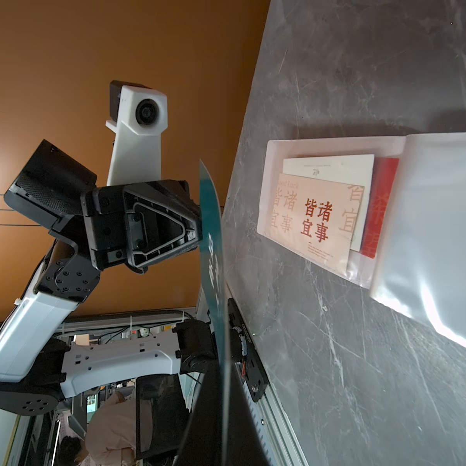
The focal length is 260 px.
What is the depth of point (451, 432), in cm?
21.4
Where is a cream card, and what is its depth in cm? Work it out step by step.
Location: (315, 206)
Edge pixels: (304, 257), (323, 180)
Span in pixels = √((323 − 304)² + (257 − 180)²) = 79 px
Real span ≈ 9.6 cm
Depth = focal length × real span ÷ span in pixels = 260 × 9.6 ÷ 79 = 31.6 cm
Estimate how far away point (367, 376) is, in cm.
28.7
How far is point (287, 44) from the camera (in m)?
0.446
